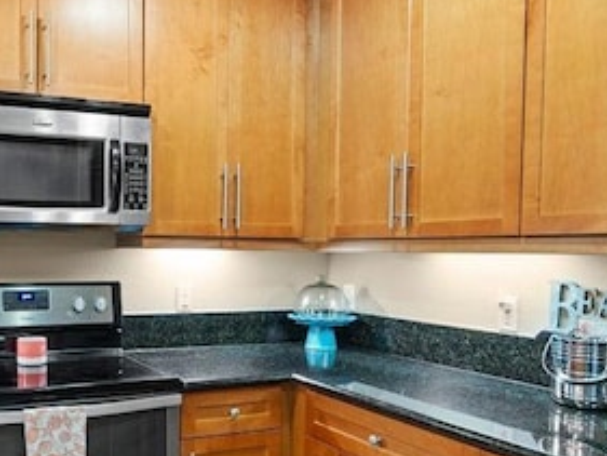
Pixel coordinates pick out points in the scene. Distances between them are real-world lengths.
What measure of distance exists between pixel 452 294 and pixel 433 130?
0.69 meters

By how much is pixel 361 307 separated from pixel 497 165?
1109 mm

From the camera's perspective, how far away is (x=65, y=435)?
1802mm

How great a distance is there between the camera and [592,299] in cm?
213

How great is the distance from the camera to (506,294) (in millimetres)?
2390

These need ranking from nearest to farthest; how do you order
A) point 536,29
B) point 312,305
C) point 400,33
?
point 536,29, point 400,33, point 312,305

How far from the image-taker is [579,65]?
1792 millimetres

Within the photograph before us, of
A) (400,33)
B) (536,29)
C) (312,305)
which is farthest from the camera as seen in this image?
(312,305)

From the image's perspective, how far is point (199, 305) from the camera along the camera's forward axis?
2730 millimetres

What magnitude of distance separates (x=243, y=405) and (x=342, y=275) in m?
1.00

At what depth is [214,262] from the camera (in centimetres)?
278

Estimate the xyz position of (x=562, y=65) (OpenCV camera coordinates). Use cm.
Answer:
(63, -41, 183)

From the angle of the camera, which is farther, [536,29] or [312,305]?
[312,305]

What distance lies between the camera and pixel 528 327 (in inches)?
91.3

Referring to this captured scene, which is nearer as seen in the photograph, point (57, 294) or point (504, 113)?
point (504, 113)

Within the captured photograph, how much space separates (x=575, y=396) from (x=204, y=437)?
1.09 m

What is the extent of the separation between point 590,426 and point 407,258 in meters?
1.08

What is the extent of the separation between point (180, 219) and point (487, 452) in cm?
126

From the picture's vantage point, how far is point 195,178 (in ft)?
7.85

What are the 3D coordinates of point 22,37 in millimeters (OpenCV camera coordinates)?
(-947, -648, 2016)

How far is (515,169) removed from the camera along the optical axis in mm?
1942

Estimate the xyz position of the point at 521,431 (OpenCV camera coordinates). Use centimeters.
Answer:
(50, 49, 172)
